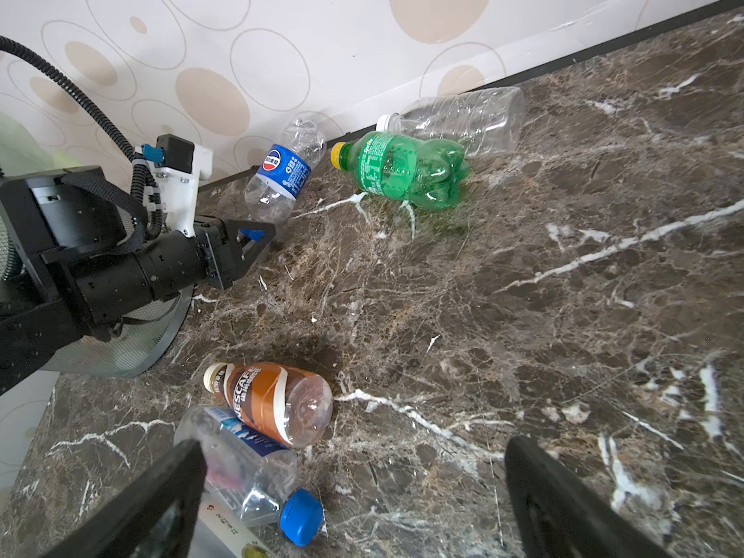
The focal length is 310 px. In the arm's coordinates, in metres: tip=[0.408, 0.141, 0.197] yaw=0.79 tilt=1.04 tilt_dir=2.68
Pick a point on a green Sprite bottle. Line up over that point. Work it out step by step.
Green Sprite bottle: pixel (402, 169)
Spot straight below the gripper: (465, 452)
Error right in the image ~ -0.010 m
Error up in the image ~ 0.226 m
Image right, in the arm's axes = (cos(yaw), sin(yaw)) = (cos(0.79), sin(0.79)) = (0.704, 0.710)
Image up, in the arm's axes = (-sin(yaw), cos(yaw)) = (-0.710, 0.704)
Move = error right * image right + error up * image up = -0.010 * (0.704, 0.710) + 0.226 * (-0.710, 0.704) = (-0.167, 0.152) m
New position = tip + move = (0.408, 0.141) + (-0.167, 0.152) = (0.241, 0.293) m
Distance to move = sqrt((-0.167)**2 + 0.152**2) = 0.226 m
Lined up already (within 0.02 m)? 0.226 >= 0.02, so no
